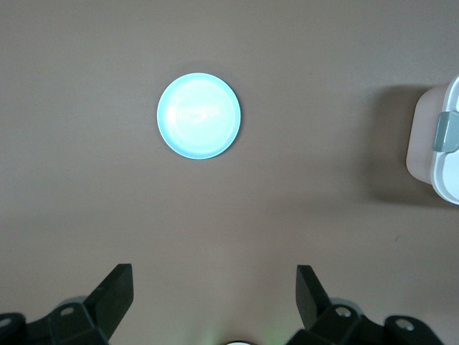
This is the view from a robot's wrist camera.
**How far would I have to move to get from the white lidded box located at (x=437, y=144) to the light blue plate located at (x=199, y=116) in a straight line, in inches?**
Straight line: 18 in.

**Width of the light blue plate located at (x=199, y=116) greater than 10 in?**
no

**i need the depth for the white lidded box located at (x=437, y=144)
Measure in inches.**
Depth: 18 in.

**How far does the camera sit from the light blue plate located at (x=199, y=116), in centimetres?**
Roughly 62 cm.

